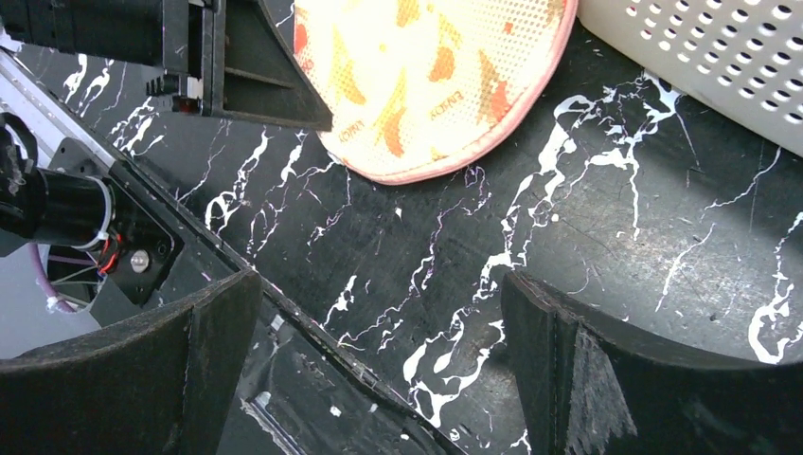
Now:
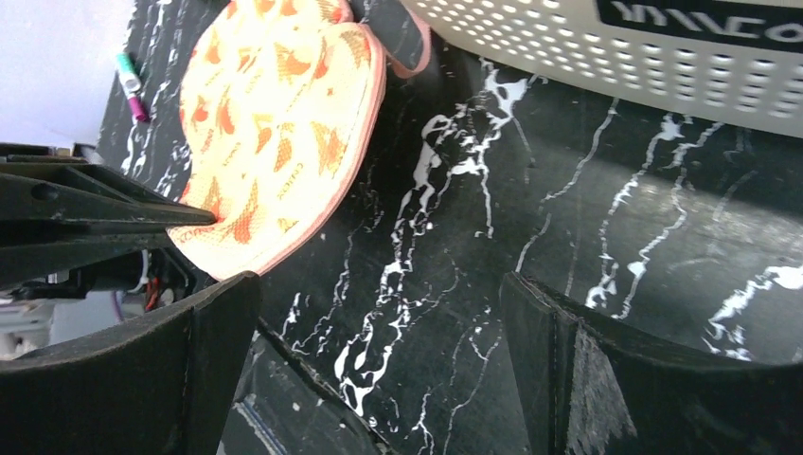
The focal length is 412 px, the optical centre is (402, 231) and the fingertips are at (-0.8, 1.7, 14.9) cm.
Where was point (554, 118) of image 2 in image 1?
[724, 123]
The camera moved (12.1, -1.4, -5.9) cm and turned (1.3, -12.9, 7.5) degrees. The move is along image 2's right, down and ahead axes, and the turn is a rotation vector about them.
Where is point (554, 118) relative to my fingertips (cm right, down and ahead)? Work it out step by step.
Same point in image 1: (724, 123)
Lens distortion: small
Corrected for the turn = (724, 123) rotated by (-1.3, 12.9, -7.5) degrees = (882, 51)
Shift in x = 882 - 554 = 328 px
Pixels from centre = 882 - 402 = 480 px
Depth = (focal length · move right - pixels from centre · move ahead) / shift = (412 · 12.1 - 480 · (-5.9)) / 328 = (4985.2 - (-2832)) / 328 = 7817.2 / 328 = 23.8 cm
Right of the camera = (x - centre x) · depth / focal length = (554 - 402) · 23.8 / 412 = 8.8 cm
Down from the camera = (y - centre y) · depth / focal length = (118 - 231) · 23.8 / 412 = -6.5 cm
Offset = (right, down, depth) - fingertips = (8.8, -6.5, 23.8) - (-0.8, 1.7, 14.9) = (9.6, -8.2, 8.9) cm
Between the fingers? no
